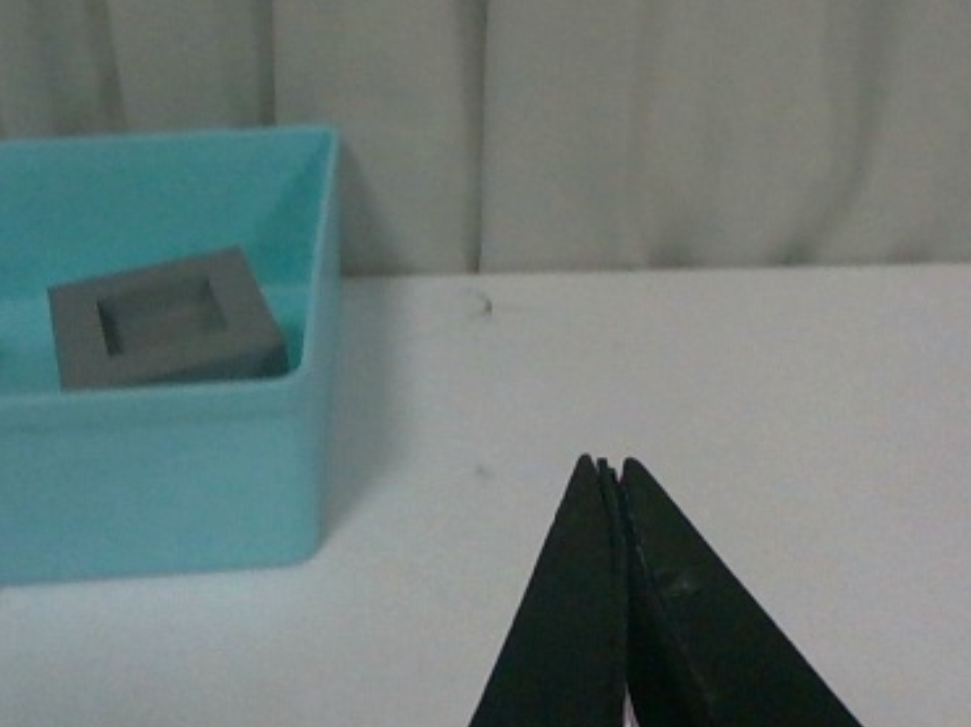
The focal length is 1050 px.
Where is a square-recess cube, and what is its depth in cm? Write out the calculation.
Position in the image: (171, 322)
Opposite edges: (57, 337), (267, 309)
Apparent size = sqrt((267 - 57)^2 + (337 - 309)^2) = 212 px
True size ≈ 8.8 cm
Depth = focal length * true size / apparent size = 1050 * 8.8 / 212 = 43.6 cm
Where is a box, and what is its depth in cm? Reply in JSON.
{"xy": [1, 482], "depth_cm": 39.7}
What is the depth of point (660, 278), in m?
0.634
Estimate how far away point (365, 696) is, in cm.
38.3
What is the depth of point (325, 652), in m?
0.401
